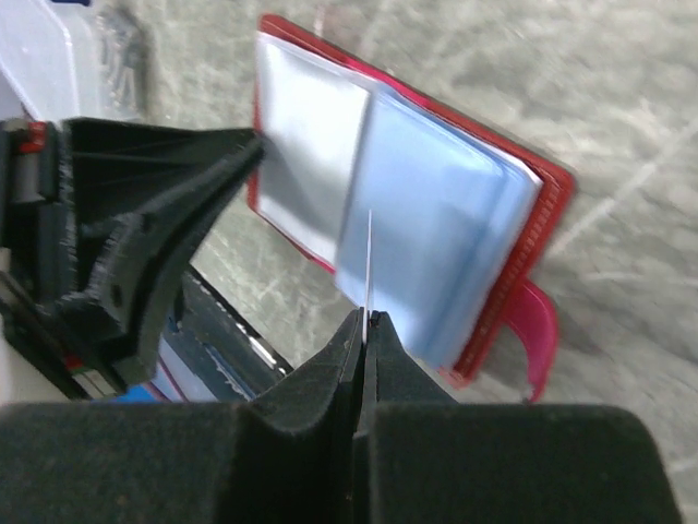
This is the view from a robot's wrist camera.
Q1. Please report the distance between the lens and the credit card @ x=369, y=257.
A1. The credit card @ x=369, y=257 appears at a camera distance of 8.0 inches.

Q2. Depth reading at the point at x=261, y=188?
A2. From the viewpoint of this photo, the point at x=261, y=188 is 10.4 inches away.

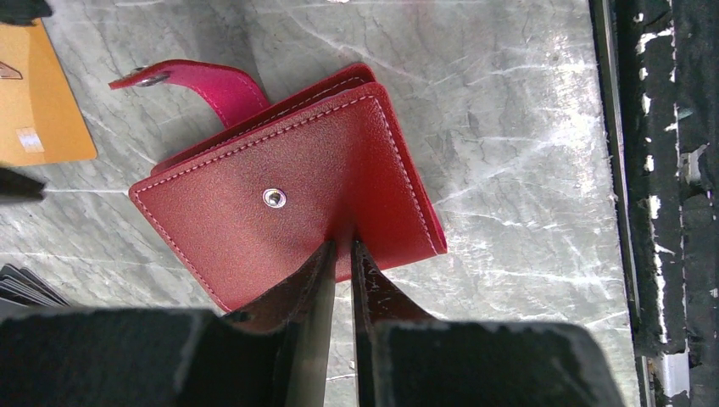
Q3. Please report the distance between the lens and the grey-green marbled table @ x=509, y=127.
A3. The grey-green marbled table @ x=509, y=127 appears at a camera distance of 5.2 inches.

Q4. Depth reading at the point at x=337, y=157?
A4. From the viewpoint of this photo, the point at x=337, y=157 is 4.9 inches away.

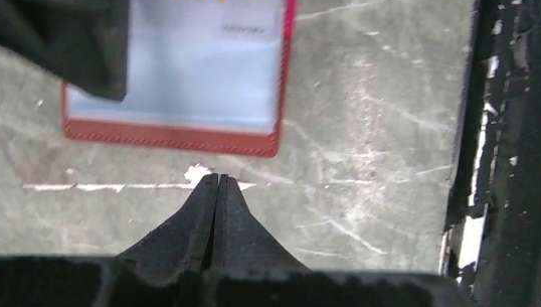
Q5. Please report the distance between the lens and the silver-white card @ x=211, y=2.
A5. The silver-white card @ x=211, y=2 appears at a camera distance of 7.2 inches.

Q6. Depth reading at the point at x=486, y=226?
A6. From the viewpoint of this photo, the point at x=486, y=226 is 9.4 inches away.

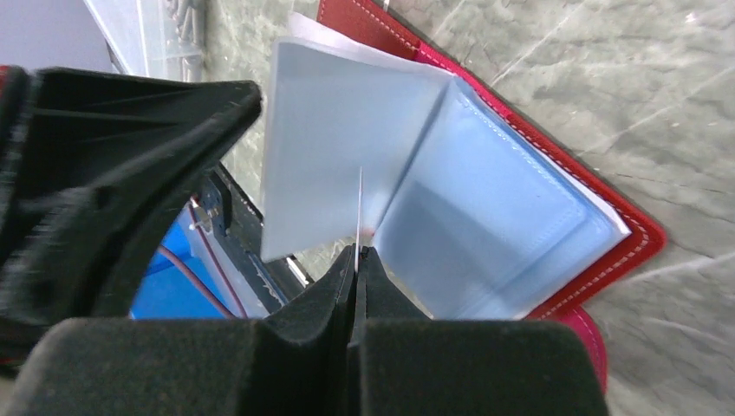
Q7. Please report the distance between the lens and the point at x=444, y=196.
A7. The point at x=444, y=196 appears at a camera distance of 6.1 inches.

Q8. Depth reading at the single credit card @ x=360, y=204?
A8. From the viewpoint of this photo, the single credit card @ x=360, y=204 is 6.8 inches away.

